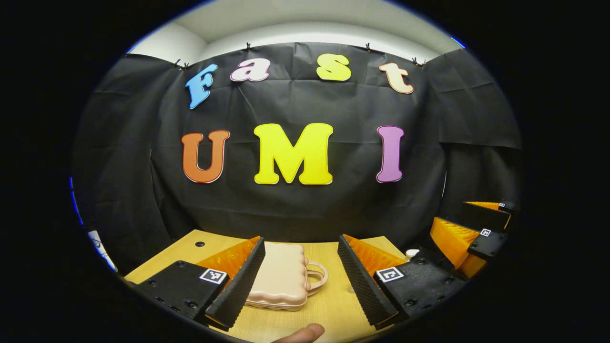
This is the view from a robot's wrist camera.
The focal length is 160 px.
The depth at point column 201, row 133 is 62.4 cm.
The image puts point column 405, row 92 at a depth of 57.7 cm.
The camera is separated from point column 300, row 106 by 60.5 cm.
